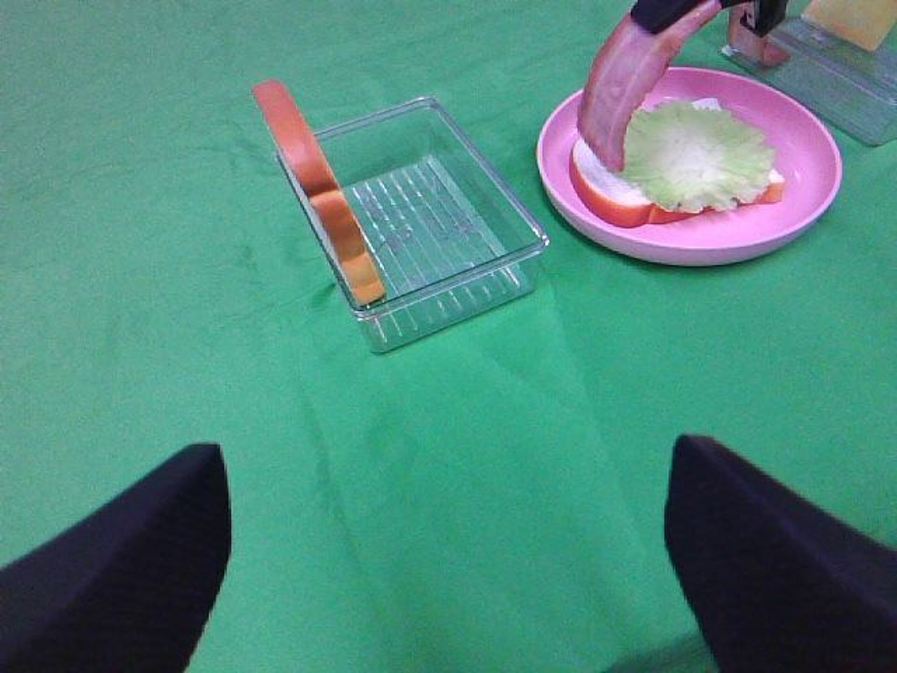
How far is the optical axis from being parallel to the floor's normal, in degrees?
38

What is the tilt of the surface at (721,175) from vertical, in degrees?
85

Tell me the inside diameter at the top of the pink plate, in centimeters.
20.0

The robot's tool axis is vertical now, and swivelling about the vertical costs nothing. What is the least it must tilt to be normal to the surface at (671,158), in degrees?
22

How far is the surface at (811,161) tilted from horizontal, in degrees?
51

